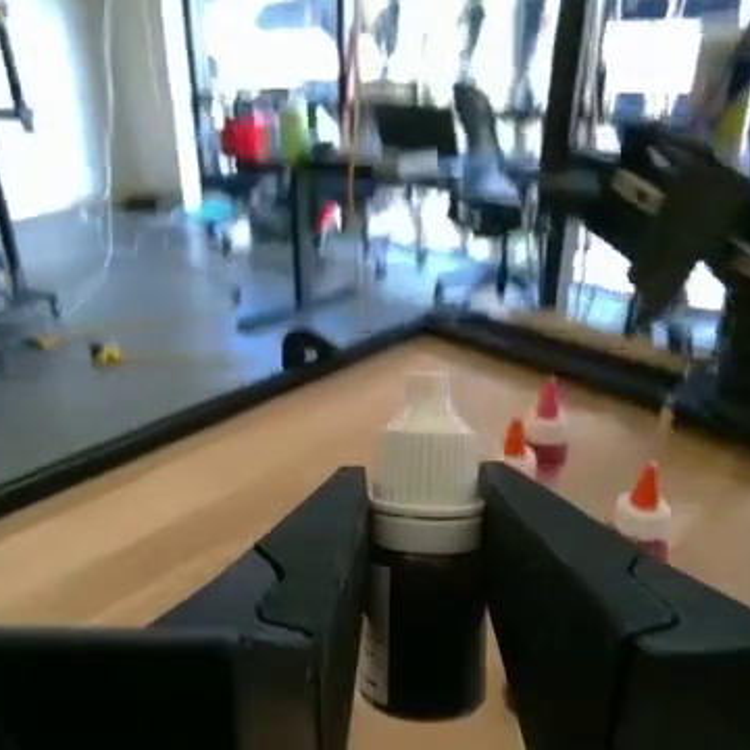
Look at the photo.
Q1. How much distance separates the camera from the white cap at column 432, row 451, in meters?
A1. I'd say 0.095 m.

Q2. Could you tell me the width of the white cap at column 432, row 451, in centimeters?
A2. Something like 1.4 cm.

